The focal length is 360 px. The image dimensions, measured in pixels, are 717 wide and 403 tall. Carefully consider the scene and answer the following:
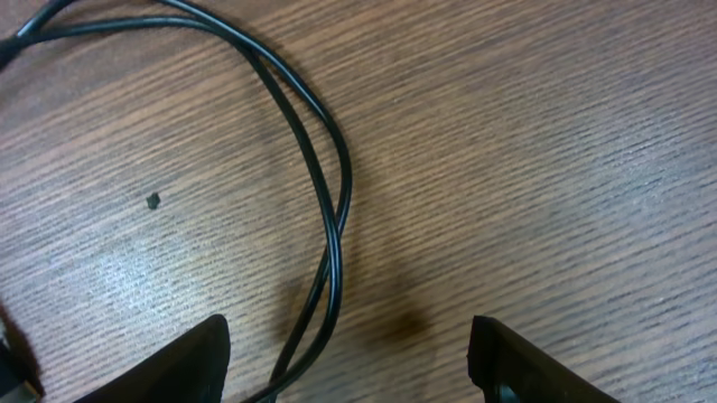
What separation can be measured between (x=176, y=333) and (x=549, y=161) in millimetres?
131

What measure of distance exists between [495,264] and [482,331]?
2.8cm

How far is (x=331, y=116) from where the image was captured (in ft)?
0.384

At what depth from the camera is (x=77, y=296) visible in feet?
0.390

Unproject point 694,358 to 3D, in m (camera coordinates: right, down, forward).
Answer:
(0.101, 0.047, 0.108)

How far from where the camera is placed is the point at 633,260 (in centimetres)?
11.0

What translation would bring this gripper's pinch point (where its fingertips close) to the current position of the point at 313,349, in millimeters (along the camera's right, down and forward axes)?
(-13, 11, 16)

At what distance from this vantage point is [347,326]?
0.373 ft

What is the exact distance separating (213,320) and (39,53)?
0.117 meters

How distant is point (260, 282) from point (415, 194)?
0.186 feet

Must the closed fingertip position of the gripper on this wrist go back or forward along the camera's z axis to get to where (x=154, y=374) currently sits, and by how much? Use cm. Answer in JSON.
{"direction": "back", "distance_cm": 3.3}

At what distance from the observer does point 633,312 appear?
0.109 meters

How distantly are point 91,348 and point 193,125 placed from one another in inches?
3.16

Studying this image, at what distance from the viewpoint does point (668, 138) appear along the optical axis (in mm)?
112

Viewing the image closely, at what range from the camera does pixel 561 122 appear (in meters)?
0.115

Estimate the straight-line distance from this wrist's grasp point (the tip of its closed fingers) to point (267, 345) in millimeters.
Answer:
36

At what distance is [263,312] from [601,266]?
10.6cm

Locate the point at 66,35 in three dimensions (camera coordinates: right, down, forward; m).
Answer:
(-0.099, -0.057, 0.123)

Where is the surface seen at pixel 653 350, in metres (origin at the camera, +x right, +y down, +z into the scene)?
(0.090, 0.045, 0.108)

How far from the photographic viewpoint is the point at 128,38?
124mm

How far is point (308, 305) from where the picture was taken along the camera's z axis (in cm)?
11.3

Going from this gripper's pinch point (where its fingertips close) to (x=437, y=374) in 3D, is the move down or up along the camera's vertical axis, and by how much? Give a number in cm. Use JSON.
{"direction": "down", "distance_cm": 1.9}
